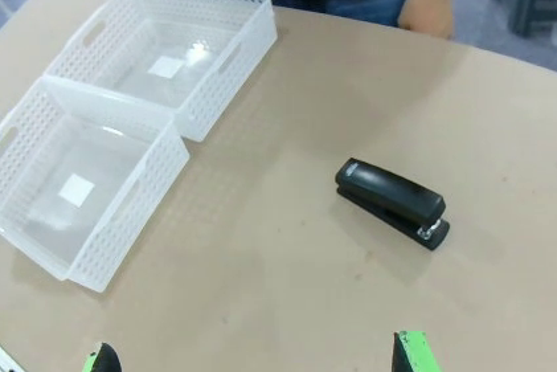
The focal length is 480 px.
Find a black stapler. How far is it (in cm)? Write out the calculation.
Position in the image: (400, 201)
Endpoints: (343, 166), (448, 230)
Apparent size = √((448 - 343)² + (230 - 166)²) = 123 px
Actual size ≈ 11.8 cm
Depth = focal length × actual size / apparent size = 480 × 11.8 / 123 = 46.0 cm
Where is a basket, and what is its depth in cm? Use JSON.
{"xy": [173, 45], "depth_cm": 65.6}
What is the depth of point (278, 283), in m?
0.47
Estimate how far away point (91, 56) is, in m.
0.65
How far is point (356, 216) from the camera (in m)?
0.48
